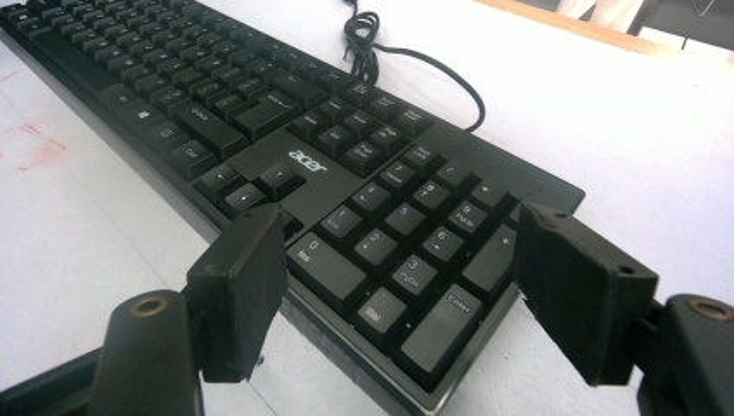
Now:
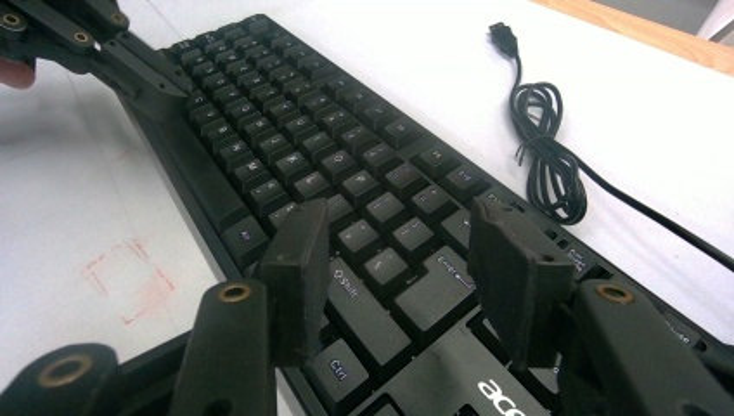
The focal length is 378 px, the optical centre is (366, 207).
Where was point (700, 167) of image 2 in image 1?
[473, 58]
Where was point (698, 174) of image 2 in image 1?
[471, 61]
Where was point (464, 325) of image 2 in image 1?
[284, 127]
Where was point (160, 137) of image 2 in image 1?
[44, 54]
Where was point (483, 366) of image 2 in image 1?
[294, 144]
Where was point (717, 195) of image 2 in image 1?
[480, 71]
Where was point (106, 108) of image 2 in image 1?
out of view
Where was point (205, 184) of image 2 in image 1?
[88, 76]
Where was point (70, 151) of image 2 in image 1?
out of view
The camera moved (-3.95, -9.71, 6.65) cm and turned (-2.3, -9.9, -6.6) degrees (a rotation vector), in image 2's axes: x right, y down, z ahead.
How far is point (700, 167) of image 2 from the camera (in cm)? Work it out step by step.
Same point in image 1: (473, 58)
Lens distortion: small
With the camera's turn undone = (473, 58) rotated by (2.3, 9.9, 6.6) degrees = (570, 47)
Parallax in x = 570 − 700 = -130 px
Pixels from centre = 570 − 366 = 204 px
Depth = (focal length × move right − pixels from centre × move ahead) ÷ parallax = (378 × (-3.95) − 204 × 6.65) ÷ (-130) = (-1493.1 − 1356.6) ÷ (-130) = -2849.7 ÷ (-130) = 21.9 cm
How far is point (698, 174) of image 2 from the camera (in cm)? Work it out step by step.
Same point in image 1: (471, 61)
Lens distortion: small
With the camera's turn undone = (471, 61) rotated by (2.3, 9.9, 6.6) degrees = (567, 50)
Parallax in x = 567 − 698 = -131 px
Pixels from centre = 567 − 366 = 201 px
Depth = (focal length × move right − pixels from centre × move ahead) ÷ parallax = (378 × (-3.95) − 201 × 6.65) ÷ (-131) = (-1493.1 − 1336.65) ÷ (-131) = -2829.75 ÷ (-131) = 21.6 cm
